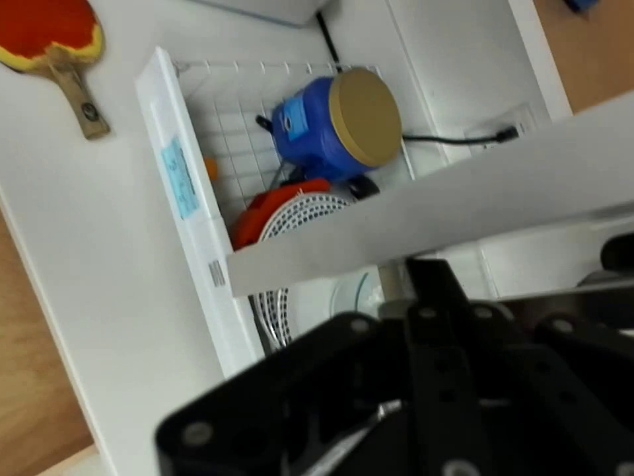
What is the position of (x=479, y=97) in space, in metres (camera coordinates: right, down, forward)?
(0.259, -0.224, 0.764)

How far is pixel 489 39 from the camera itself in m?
0.73

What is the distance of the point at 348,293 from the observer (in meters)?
0.72

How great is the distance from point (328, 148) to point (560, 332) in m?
0.62

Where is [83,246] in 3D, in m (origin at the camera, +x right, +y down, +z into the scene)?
(-0.300, 0.011, 0.639)

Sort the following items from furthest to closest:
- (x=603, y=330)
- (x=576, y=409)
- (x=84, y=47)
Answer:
(x=84, y=47)
(x=603, y=330)
(x=576, y=409)

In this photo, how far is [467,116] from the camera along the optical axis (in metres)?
0.79

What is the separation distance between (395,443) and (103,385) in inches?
24.35

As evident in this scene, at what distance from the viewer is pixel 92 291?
0.63 metres

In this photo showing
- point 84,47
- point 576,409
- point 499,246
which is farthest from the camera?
point 499,246

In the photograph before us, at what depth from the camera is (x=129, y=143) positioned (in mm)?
702

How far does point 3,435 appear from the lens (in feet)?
2.24

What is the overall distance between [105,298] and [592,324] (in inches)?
24.68

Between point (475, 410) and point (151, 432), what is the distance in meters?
0.64

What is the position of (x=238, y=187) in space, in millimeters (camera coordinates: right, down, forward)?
(-125, -81, 782)

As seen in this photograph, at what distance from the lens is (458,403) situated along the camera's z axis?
3.37 inches

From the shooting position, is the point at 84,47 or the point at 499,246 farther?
the point at 499,246

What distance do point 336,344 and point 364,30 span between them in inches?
35.74

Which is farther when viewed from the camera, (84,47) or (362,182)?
(362,182)

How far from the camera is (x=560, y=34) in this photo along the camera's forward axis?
1.383ft

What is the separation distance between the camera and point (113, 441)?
0.61m

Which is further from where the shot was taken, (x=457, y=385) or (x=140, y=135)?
(x=140, y=135)
